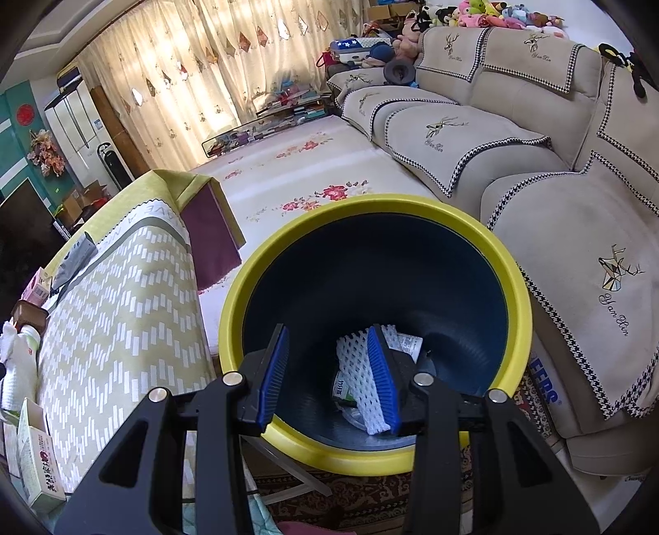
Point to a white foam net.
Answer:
[354,371]

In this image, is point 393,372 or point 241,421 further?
point 393,372

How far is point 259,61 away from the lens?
6.022ft

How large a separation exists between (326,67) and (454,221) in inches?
95.24

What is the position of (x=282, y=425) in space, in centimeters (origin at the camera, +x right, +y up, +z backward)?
(-2.6, -9.3, -13.0)

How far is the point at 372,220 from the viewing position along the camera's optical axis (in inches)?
9.74

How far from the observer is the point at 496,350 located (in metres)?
0.15

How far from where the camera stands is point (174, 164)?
2.27m

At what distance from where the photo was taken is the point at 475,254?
0.19 m

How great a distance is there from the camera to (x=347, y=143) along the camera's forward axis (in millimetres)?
1492

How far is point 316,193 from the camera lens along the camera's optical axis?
3.830 feet

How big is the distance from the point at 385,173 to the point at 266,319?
1104mm

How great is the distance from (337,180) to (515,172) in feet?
2.73

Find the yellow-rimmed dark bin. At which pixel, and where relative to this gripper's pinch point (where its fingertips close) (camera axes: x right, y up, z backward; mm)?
(511,288), offset (130, 23, -17)

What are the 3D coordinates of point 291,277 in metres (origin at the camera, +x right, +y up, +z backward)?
(-0.035, -0.008, -0.251)

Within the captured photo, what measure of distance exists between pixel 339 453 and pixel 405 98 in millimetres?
1535

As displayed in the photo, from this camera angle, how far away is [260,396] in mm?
70

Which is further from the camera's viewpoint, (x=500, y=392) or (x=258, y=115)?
(x=258, y=115)

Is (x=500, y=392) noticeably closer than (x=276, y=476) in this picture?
Yes
